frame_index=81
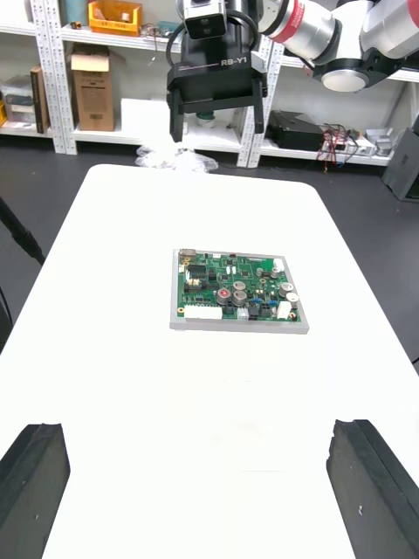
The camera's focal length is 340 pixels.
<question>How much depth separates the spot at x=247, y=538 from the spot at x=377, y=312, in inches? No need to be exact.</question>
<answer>14in</answer>
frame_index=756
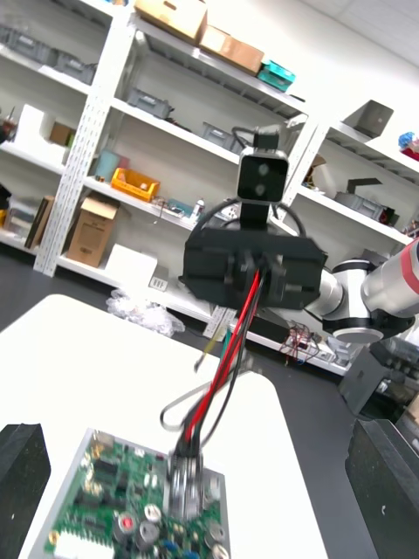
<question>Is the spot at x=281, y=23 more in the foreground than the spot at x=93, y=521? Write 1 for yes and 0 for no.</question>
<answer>0</answer>
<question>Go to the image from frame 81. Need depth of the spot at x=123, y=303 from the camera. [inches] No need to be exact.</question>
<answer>27in</answer>
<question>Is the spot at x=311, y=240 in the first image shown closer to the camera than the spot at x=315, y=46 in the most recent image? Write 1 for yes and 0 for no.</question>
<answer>1</answer>
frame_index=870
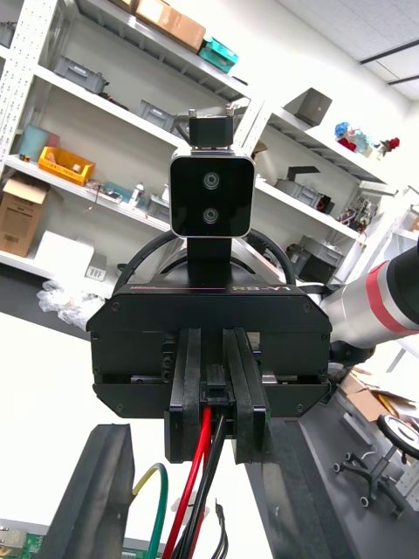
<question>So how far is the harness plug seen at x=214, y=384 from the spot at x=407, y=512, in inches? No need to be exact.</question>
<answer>106in</answer>
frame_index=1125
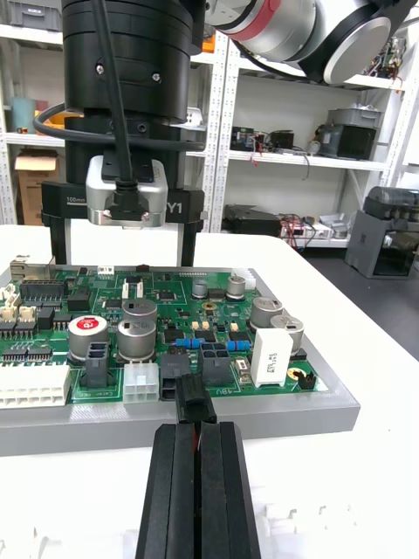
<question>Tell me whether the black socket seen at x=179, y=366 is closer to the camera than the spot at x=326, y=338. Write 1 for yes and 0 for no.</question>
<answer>1</answer>
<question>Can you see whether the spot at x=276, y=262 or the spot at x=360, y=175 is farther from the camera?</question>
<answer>the spot at x=360, y=175</answer>
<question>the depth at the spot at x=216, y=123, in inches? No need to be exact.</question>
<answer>87in</answer>
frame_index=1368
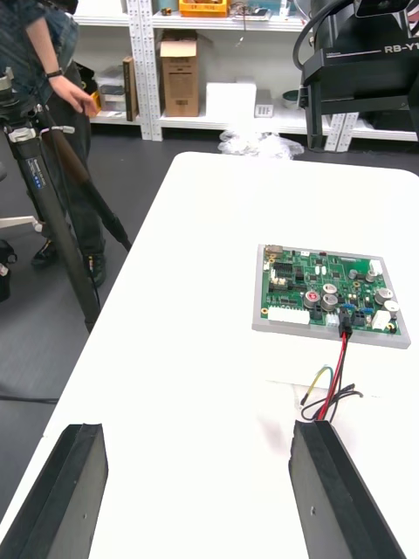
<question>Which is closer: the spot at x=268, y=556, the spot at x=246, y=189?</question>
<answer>the spot at x=268, y=556</answer>
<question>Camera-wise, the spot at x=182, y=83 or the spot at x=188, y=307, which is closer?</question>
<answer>the spot at x=188, y=307</answer>
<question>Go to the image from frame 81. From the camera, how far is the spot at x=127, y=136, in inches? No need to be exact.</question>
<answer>98in</answer>
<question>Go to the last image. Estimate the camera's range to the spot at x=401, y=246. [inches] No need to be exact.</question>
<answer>31in</answer>
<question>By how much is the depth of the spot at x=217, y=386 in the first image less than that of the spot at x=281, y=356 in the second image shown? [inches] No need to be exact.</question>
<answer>95in</answer>
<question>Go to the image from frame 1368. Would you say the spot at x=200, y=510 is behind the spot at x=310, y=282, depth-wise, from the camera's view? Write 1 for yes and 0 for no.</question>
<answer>0</answer>
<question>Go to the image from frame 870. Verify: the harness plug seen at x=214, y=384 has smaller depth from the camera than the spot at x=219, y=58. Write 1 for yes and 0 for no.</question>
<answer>1</answer>
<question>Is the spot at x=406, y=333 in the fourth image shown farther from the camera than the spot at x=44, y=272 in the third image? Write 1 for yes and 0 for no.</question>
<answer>0</answer>
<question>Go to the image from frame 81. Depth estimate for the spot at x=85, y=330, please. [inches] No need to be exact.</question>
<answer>25in</answer>
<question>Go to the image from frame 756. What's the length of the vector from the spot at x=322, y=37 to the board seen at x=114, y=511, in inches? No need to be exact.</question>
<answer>125in</answer>
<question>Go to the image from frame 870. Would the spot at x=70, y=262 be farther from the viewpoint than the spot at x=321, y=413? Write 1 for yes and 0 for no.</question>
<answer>0</answer>
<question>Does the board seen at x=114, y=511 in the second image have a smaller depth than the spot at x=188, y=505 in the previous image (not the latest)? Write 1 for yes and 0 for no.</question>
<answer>0</answer>
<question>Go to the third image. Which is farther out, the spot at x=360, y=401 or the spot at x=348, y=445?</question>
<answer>the spot at x=360, y=401</answer>
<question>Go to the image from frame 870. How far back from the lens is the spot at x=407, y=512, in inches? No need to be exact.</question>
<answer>82in</answer>
